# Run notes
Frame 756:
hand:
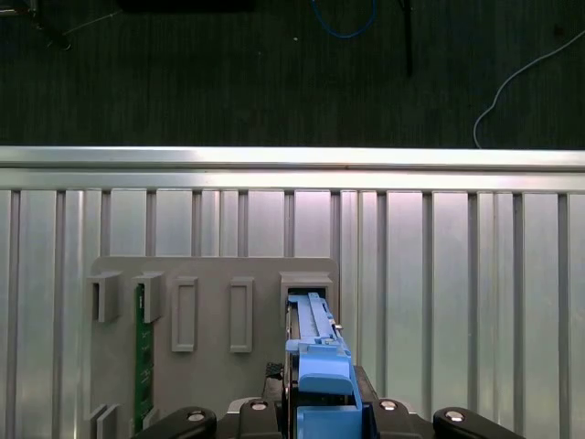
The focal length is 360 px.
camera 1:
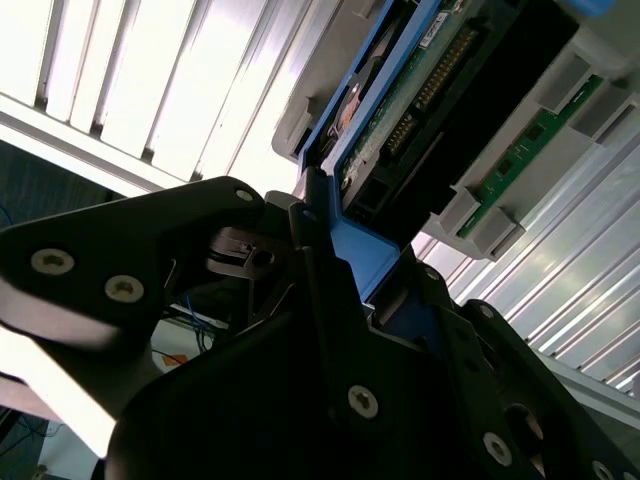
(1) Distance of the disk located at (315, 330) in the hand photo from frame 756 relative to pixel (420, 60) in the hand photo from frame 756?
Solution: 117.9 centimetres
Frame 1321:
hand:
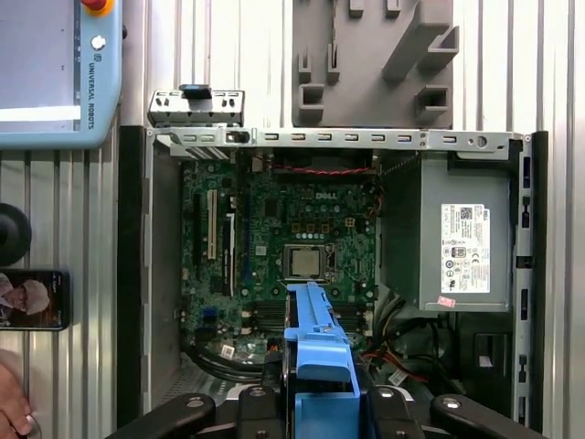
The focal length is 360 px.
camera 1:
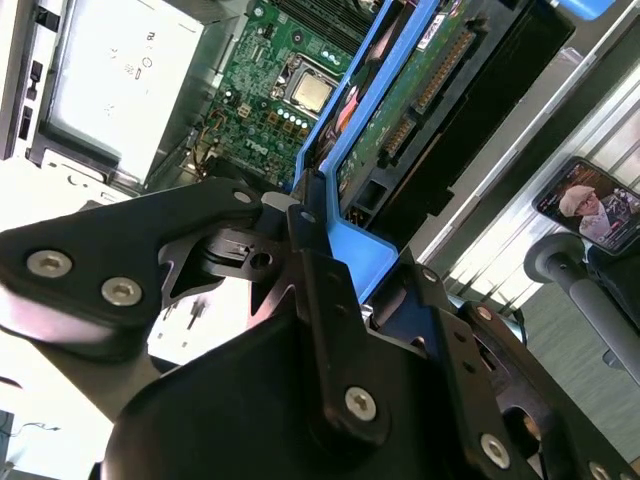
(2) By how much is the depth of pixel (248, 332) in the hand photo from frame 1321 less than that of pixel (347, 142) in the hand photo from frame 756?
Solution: 68.8 centimetres
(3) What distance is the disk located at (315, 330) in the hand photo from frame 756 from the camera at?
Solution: 17.3 centimetres
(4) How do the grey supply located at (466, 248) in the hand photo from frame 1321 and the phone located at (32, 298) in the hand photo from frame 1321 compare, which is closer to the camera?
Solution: the grey supply
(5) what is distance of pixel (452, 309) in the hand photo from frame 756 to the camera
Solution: 31.1 centimetres
